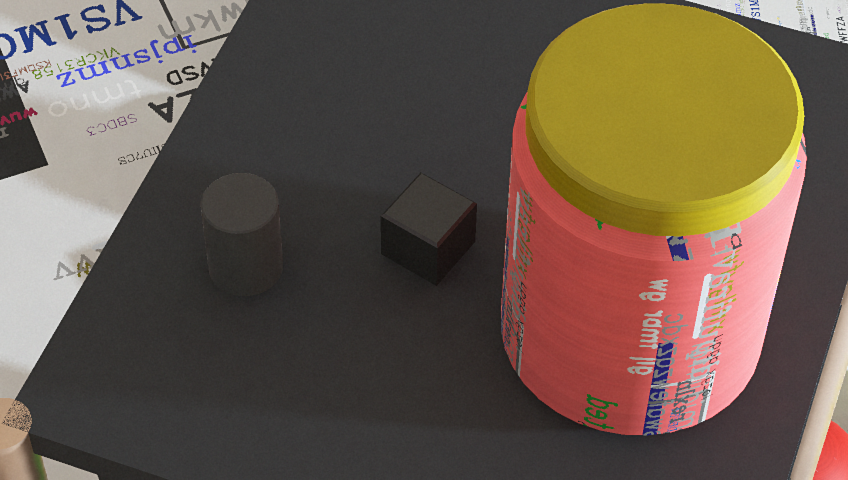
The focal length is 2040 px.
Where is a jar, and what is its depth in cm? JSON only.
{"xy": [649, 216], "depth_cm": 56.6}
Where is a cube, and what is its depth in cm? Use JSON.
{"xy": [428, 228], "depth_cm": 67.7}
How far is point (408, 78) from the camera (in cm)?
74.8
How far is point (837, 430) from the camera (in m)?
1.102
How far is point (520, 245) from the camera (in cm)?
61.4
